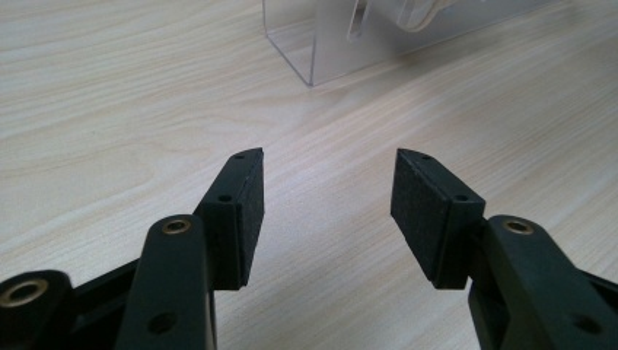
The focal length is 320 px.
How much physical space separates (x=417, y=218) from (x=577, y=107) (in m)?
0.211

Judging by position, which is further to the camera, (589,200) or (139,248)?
(589,200)

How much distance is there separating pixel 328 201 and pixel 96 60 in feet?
0.575

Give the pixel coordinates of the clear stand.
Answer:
(321,44)

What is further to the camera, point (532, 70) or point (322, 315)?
point (532, 70)

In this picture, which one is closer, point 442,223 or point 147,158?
point 442,223

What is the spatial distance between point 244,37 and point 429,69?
0.441ft

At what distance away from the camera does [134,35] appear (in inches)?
8.58

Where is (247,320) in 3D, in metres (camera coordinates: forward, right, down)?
(0.128, -0.025, 0.059)

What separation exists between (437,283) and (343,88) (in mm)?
153

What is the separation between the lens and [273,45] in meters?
0.224

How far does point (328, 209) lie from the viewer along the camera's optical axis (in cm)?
15.8

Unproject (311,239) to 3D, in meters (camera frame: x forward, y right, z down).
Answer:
(0.149, 0.001, 0.030)

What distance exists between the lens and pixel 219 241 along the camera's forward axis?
3.11 inches

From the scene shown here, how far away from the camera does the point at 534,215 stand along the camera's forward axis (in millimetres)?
167

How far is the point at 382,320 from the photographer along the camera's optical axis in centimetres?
13.2

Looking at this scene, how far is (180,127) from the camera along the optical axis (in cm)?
17.8

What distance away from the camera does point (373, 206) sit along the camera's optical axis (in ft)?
0.530
